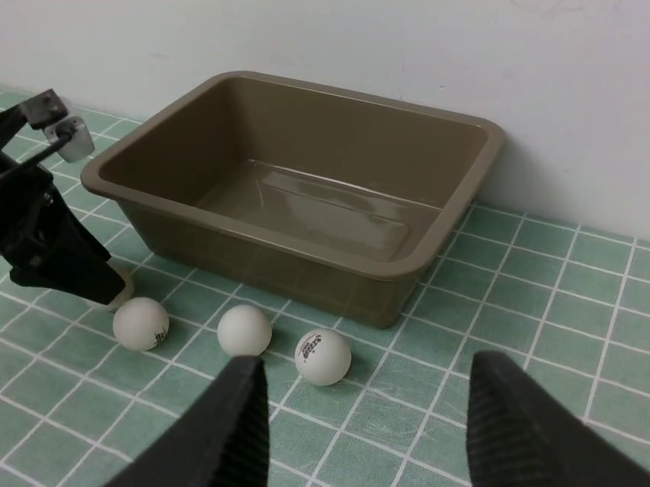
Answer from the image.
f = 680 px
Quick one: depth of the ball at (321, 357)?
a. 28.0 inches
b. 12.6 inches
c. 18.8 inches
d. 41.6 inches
c.
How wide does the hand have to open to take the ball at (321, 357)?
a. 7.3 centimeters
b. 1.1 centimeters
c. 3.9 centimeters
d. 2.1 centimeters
c.
